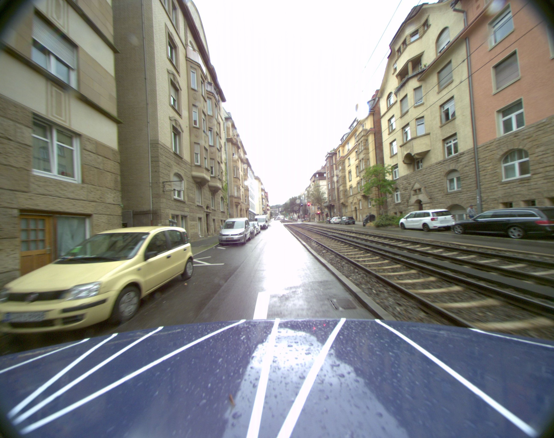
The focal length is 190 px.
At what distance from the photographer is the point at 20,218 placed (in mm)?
5251

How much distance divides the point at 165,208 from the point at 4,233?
23.2 feet

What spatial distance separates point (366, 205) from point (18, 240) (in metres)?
38.2

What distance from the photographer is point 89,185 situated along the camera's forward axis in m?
7.16

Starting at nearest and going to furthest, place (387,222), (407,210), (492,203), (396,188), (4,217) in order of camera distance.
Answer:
(4,217) → (492,203) → (387,222) → (407,210) → (396,188)

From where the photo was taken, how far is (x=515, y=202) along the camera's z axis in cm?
1315

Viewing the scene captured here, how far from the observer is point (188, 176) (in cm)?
1532

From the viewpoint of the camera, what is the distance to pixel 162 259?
427 cm

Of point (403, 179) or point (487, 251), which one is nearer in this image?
point (487, 251)

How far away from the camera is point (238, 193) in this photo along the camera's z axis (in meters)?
32.4

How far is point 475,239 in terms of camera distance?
10.5 meters

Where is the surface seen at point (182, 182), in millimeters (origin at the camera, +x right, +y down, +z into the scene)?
(-7114, -2866, 14452)

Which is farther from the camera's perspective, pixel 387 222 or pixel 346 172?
pixel 346 172

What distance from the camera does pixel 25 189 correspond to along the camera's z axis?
5.33 metres

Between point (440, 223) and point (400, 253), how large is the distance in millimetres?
9642

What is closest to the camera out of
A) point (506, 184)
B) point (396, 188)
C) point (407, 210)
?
point (506, 184)

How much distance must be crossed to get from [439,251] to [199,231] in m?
16.0

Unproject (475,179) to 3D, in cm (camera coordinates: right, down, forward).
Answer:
(1597, -339, 1570)

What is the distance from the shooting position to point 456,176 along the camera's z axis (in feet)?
58.4

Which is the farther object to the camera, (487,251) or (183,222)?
(183,222)

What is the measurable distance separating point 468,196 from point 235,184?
92.3ft

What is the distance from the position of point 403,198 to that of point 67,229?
29.7 metres

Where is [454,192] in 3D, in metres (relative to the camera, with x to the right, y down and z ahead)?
(16.00, -2.63, 17.65)
